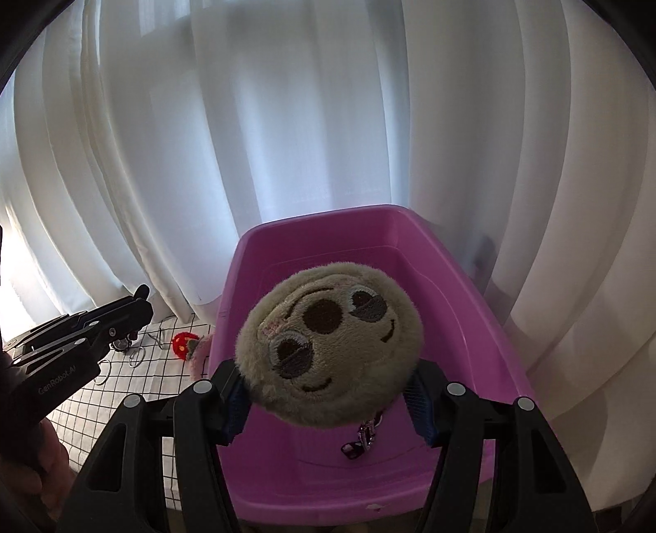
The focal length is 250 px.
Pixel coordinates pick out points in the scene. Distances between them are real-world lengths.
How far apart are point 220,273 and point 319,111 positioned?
319mm

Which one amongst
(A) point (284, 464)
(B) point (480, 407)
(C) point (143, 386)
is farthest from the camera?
(C) point (143, 386)

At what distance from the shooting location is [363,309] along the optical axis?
91mm

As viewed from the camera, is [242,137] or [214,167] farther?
[214,167]

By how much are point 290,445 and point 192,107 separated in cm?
50.8

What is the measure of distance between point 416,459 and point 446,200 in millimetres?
353

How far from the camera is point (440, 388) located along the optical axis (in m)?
0.075

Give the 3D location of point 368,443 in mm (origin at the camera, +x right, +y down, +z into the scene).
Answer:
(52, 230, 269)

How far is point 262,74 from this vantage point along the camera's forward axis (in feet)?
0.924

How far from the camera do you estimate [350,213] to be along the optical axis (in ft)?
1.226

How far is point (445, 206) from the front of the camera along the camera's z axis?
31.3cm

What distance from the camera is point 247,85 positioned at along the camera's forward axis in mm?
284

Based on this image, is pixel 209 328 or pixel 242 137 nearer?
pixel 242 137

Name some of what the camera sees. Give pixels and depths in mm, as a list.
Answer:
- beige plush sloth-face keychain (327,342): 83 mm
- pink bin (472,328): 217 mm

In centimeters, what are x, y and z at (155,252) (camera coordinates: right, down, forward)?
(-31.7, -3.0, 38.8)

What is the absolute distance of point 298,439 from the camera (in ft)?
0.947

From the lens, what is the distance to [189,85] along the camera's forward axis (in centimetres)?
25.5

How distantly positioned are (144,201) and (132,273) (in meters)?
0.204
